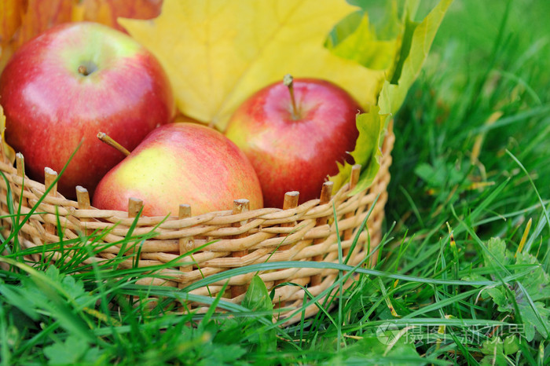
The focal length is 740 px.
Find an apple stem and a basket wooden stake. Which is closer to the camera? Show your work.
Apple stem: pixel (291, 90), depth ≈ 38.3 cm
Basket wooden stake: pixel (320, 222), depth ≈ 34.4 cm
Compare the depths: 34.4 < 38.3
Closer to the camera: basket wooden stake
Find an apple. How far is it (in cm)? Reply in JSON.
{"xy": [180, 173], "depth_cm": 33.9}
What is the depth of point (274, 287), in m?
0.335
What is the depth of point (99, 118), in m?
0.360
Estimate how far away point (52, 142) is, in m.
0.356
